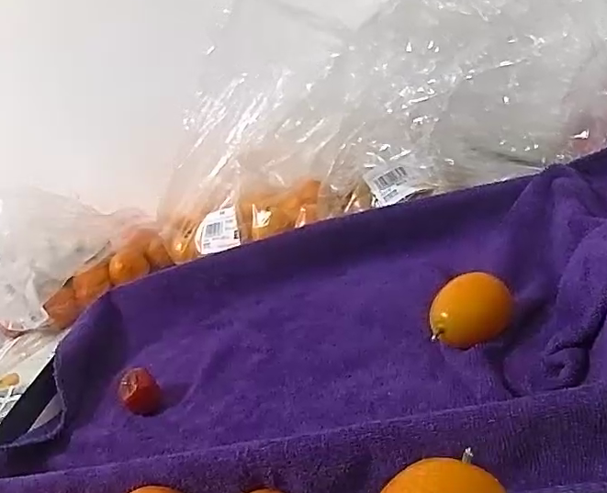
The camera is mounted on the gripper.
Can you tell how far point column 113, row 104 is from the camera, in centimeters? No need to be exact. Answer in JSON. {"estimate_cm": 58}
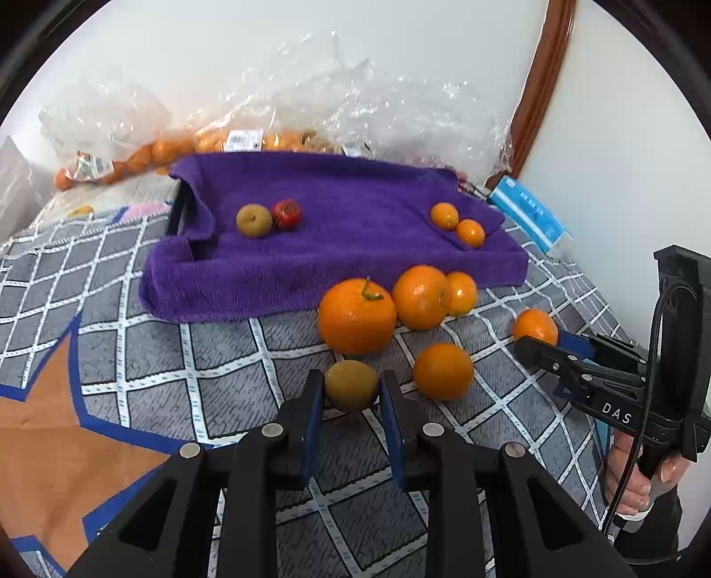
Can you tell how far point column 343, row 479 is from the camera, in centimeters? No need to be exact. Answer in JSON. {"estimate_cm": 10}
